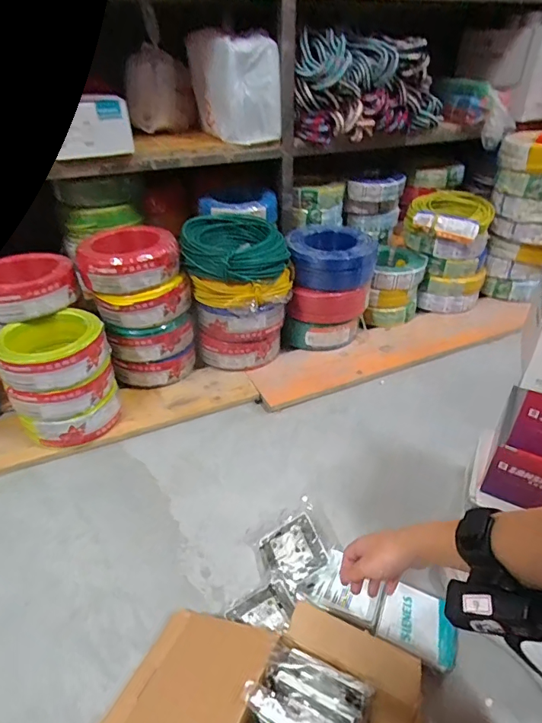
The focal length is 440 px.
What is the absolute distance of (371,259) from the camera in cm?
104.6

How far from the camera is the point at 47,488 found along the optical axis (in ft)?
2.540

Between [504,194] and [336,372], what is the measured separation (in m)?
0.650

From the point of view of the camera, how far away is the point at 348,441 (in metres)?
0.895

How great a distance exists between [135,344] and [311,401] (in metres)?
0.393

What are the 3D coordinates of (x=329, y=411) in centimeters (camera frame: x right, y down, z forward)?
(12.6, 10.6, 94.8)

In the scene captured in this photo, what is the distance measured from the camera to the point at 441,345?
1.185 metres

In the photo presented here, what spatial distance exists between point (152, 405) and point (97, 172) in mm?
481

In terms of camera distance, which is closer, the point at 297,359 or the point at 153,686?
the point at 153,686

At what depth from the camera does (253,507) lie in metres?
0.776

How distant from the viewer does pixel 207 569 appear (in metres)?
0.676

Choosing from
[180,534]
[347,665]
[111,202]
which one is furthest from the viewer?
[111,202]

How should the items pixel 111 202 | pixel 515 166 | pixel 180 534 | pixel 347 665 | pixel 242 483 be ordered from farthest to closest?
pixel 515 166 > pixel 111 202 > pixel 242 483 > pixel 180 534 > pixel 347 665

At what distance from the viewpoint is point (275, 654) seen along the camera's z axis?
48.2cm

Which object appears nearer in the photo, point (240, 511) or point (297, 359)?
point (240, 511)

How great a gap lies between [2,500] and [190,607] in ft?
1.239

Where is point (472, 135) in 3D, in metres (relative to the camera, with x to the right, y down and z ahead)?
(0.520, -0.585, 1.147)

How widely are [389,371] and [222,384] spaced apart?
392 mm

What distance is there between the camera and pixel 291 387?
3.348ft

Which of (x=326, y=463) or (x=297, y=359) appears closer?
(x=326, y=463)

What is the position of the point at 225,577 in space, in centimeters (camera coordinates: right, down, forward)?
(-6.8, 32.2, 66.3)

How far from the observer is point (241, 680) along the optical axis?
481 mm

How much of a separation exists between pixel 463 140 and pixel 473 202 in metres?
0.160
